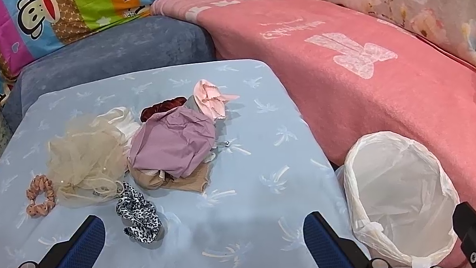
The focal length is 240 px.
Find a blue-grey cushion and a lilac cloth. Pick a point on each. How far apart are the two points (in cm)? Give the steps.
Blue-grey cushion: at (147, 42), depth ≈ 79.1 cm
Lilac cloth: at (175, 139), depth ≈ 32.2 cm
Gap in the image plane ≈ 39.1 cm
Depth gap = 79.1 - 32.2 = 46.9 cm
Distance = sqrt(gap in the image plane^2 + depth gap^2) = sqrt(39.1^2 + 46.9^2) = 61.1 cm
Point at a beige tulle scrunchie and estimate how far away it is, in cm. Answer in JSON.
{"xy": [88, 160], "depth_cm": 32.6}
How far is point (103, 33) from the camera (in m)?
0.93
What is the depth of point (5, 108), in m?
0.78
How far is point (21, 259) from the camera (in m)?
0.26
